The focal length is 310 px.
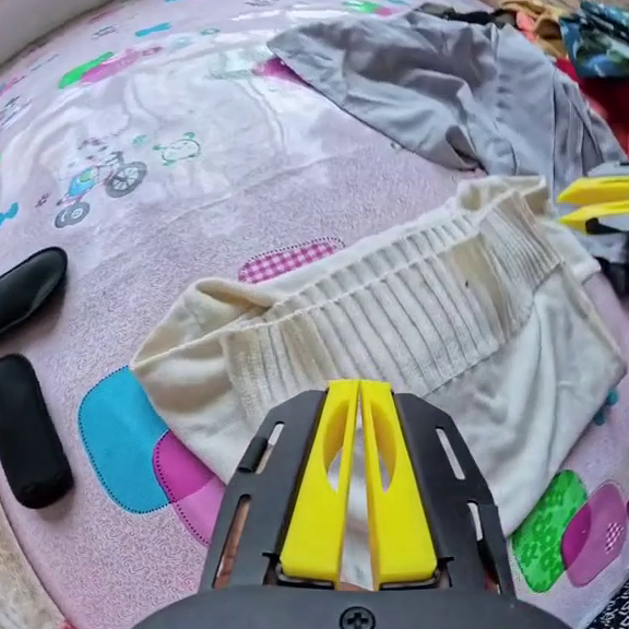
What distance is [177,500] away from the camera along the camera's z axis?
0.224 meters

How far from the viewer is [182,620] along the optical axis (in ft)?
0.115

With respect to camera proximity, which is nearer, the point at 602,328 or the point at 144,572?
the point at 144,572

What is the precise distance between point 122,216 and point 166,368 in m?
0.215

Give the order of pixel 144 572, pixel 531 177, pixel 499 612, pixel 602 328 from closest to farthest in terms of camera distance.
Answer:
1. pixel 499 612
2. pixel 144 572
3. pixel 602 328
4. pixel 531 177

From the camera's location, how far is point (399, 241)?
27.9cm

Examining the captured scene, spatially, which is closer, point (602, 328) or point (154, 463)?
point (154, 463)

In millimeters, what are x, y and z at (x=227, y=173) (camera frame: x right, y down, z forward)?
(-105, -172, 353)

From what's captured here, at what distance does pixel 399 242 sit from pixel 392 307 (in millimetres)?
65

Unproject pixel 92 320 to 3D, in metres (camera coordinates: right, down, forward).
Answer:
(-0.235, -0.006, 0.283)

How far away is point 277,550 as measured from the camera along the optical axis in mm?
55

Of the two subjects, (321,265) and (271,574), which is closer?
(271,574)

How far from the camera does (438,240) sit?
0.285 m

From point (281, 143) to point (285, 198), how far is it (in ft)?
0.321

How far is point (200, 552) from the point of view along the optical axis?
0.688 feet

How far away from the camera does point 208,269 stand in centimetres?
30.5

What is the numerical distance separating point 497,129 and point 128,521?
71.0 cm

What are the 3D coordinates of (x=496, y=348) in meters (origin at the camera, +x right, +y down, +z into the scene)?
(0.172, 0.026, 0.259)

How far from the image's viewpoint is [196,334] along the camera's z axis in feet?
0.823

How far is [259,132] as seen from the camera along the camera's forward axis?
0.383 m

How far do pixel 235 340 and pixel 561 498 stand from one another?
399 mm

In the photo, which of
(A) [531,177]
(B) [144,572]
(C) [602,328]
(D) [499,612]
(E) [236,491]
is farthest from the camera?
(A) [531,177]

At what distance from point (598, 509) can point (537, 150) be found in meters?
0.566
